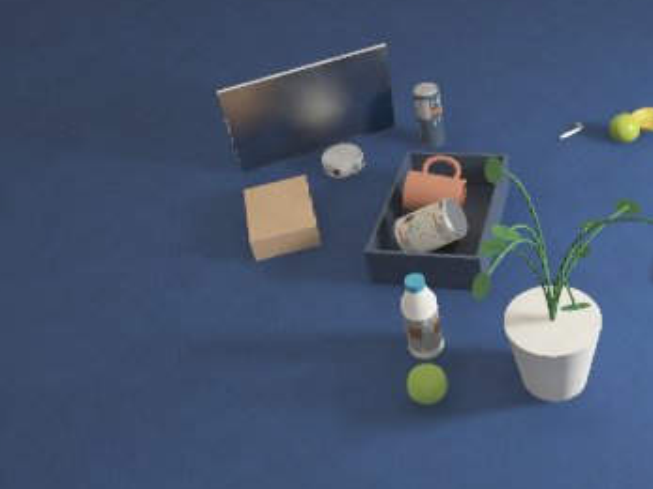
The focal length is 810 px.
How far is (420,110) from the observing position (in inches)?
64.95

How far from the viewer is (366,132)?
1791 millimetres

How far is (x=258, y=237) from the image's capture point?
4.956 ft

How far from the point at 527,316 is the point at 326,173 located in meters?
0.69

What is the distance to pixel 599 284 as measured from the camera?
130.2 centimetres

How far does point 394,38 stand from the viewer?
213.4 cm

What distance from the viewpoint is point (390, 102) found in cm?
174.6

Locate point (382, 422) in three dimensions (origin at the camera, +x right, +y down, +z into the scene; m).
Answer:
(0.086, 0.262, 1.191)

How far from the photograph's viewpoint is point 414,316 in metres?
1.21

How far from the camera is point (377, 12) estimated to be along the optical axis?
89.71 inches

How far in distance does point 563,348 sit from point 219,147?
105.1 centimetres

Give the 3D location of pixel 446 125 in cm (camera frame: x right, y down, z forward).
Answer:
(26.9, -26.5, 176.4)

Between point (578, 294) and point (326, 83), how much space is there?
757 millimetres

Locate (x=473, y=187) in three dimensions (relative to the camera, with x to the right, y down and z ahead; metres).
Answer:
(0.292, -0.114, 1.570)

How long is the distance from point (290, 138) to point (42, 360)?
2.136 feet

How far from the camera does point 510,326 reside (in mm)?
1113
